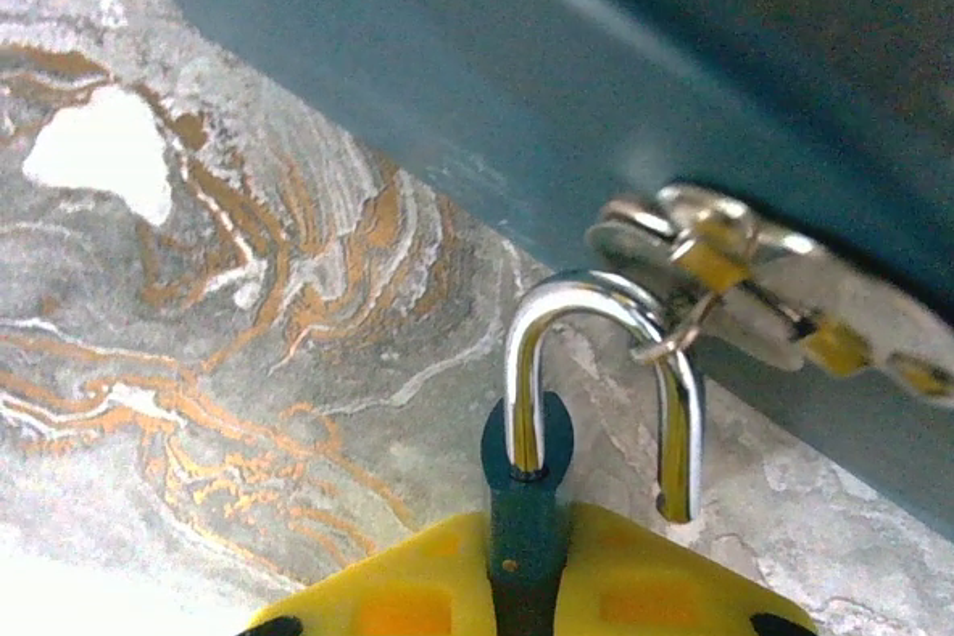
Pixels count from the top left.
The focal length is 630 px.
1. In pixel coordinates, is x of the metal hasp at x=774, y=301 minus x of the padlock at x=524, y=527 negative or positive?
positive
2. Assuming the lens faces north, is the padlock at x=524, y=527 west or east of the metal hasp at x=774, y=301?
west
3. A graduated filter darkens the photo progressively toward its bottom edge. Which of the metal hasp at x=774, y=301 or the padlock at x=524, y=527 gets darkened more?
the padlock
